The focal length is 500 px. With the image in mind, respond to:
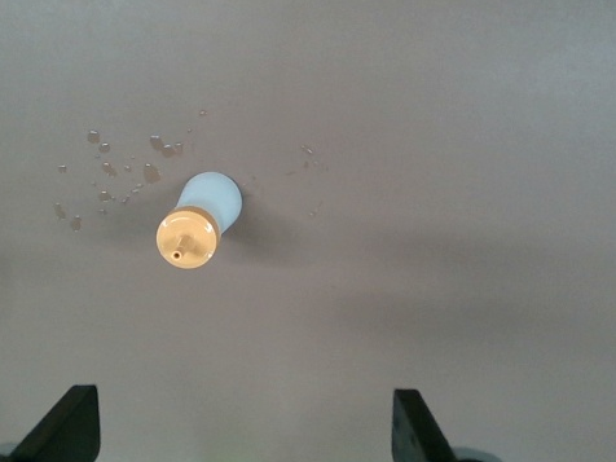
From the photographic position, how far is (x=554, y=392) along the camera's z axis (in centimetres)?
67.9

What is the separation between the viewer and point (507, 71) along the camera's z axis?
565 mm

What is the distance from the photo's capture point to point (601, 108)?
22.90 inches

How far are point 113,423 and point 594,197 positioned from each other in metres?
0.67

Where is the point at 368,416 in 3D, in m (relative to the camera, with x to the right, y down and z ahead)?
(0.079, 0.246, 0.676)

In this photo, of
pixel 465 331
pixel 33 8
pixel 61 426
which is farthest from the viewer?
pixel 465 331

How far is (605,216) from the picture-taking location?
2.024 feet

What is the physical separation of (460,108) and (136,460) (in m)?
0.62

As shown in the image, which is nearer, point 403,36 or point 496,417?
point 403,36

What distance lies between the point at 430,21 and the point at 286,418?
52.1 centimetres

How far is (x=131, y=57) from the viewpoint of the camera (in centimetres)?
53.9

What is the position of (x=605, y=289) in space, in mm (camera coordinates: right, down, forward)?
(370, 72, 642)

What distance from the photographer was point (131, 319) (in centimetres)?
62.3

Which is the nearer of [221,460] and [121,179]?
[121,179]

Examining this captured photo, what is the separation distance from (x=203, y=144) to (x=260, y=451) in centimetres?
41.9

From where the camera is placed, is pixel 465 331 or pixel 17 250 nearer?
pixel 17 250

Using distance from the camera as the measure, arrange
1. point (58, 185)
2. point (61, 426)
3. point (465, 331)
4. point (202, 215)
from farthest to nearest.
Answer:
1. point (465, 331)
2. point (58, 185)
3. point (202, 215)
4. point (61, 426)

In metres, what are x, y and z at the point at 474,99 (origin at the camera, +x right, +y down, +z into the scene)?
(0.188, -0.150, 0.572)

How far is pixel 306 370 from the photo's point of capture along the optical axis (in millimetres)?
654

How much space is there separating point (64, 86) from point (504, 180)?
0.52 metres

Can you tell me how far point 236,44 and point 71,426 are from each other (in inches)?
19.14

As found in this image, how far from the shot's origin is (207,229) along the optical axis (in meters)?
0.43

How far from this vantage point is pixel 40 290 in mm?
607
